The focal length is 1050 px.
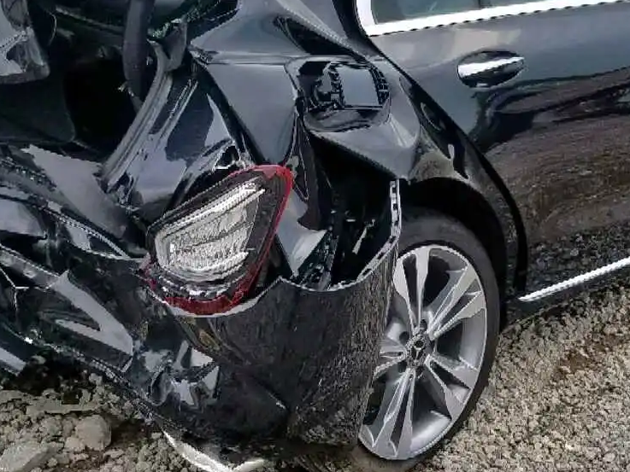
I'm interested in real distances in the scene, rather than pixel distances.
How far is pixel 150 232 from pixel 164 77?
34cm

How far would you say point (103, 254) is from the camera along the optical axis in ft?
7.44

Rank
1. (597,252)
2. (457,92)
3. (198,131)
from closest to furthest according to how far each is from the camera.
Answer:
(198,131)
(457,92)
(597,252)

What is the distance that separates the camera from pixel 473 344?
2.87 m

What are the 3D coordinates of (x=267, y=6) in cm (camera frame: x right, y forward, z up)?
(-11, 241, 53)

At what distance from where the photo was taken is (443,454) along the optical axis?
289 centimetres

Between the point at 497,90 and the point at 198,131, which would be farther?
the point at 497,90

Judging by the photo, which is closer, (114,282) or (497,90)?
(114,282)

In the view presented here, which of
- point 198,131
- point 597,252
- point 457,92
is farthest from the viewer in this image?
point 597,252

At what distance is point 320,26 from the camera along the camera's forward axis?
247 centimetres

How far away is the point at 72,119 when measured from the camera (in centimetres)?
245

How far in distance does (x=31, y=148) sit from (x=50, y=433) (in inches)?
35.6

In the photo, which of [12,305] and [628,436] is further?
[628,436]

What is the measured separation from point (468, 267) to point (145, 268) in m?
0.94

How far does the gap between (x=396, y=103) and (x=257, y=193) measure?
515mm

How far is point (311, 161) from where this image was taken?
2.25 meters

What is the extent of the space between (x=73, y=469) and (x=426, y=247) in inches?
43.0

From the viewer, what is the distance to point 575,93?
2923mm

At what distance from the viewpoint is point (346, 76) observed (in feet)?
7.81

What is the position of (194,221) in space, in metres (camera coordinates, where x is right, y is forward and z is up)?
(-0.24, 2.14, 0.03)

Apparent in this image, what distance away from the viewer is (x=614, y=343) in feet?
11.3

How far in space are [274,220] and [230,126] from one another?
0.71 ft

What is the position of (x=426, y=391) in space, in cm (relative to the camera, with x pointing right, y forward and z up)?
(30, 282, -41)
